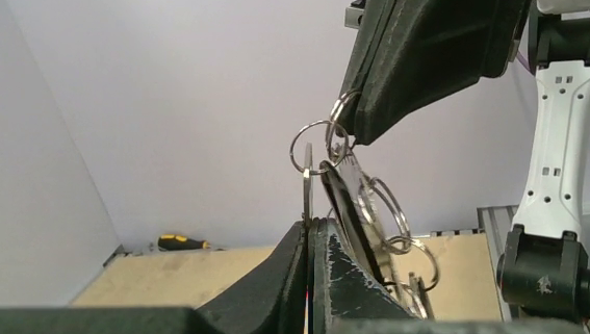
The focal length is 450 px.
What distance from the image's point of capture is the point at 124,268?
2.905 feet

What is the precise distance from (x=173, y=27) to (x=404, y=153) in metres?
0.432

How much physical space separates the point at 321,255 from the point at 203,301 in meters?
0.655

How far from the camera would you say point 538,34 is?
1.458 feet

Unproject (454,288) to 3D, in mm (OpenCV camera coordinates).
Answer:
(220, 168, 602)

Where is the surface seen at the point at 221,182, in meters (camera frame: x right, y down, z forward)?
(-0.136, 0.029, 0.857)

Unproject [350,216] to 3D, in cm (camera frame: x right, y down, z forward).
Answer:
(1.8, 1.6, 14.1)

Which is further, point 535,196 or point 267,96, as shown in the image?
point 267,96

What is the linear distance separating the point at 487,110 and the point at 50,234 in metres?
0.778

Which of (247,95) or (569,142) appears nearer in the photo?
(569,142)

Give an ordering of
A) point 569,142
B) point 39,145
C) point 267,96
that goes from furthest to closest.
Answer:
point 39,145, point 267,96, point 569,142

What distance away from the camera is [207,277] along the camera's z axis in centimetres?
78.5

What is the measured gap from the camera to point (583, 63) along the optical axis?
425 mm

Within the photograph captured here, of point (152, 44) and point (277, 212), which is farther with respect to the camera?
point (277, 212)

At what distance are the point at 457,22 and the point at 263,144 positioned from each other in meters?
0.650

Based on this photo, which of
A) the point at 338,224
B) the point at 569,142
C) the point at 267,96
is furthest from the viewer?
the point at 267,96

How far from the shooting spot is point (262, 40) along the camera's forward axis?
2.330ft

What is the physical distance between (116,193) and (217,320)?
3.073 ft

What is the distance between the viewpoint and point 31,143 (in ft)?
2.693

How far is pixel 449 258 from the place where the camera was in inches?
26.12

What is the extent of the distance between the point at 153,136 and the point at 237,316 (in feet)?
2.690

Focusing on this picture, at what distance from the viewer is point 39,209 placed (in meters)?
0.824

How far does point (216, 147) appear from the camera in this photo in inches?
32.47
